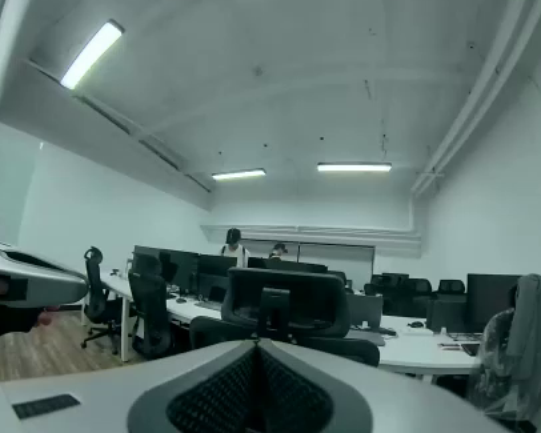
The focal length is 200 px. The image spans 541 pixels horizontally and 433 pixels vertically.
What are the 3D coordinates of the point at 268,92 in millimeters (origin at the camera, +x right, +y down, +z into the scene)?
(-18, -1747, 2665)

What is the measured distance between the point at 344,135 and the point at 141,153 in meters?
4.180

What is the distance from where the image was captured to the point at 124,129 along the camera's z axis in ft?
11.745

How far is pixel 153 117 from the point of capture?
11.042 feet

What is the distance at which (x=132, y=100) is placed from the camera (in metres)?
2.882

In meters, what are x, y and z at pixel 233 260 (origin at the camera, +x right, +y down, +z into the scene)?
(-0.379, 0.451, 2.021)

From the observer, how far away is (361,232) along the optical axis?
423.3 cm

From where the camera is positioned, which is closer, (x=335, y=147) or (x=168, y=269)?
(x=168, y=269)

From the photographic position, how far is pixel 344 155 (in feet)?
13.072

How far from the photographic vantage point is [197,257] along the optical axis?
204.6 cm

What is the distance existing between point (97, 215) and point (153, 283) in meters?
2.950

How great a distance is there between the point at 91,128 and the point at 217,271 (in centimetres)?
375.7

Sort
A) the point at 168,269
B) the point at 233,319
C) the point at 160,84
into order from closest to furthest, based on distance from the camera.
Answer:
the point at 233,319, the point at 168,269, the point at 160,84

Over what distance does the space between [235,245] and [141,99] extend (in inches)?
116.63

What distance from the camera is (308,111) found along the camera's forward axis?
3.063 meters

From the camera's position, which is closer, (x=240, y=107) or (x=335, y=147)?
(x=240, y=107)

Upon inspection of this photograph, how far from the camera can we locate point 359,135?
3356 millimetres

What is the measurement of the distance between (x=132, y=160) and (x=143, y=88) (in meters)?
1.686

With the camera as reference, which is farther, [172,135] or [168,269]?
[172,135]

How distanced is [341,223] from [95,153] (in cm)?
527.2

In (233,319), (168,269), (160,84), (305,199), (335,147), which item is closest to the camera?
(233,319)

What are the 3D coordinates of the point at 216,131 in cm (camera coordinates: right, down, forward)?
(-103.1, -167.9, 377.2)

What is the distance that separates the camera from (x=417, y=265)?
3.808 metres
